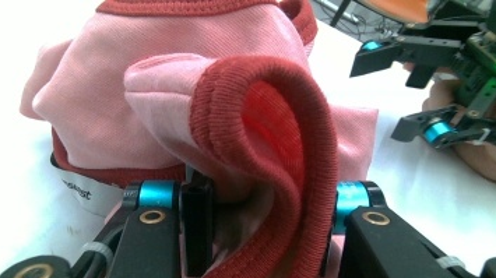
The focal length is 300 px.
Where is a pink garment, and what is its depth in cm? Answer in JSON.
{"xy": [179, 85], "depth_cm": 7.3}
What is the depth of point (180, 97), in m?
0.072
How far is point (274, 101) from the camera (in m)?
0.079
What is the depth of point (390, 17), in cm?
153.2
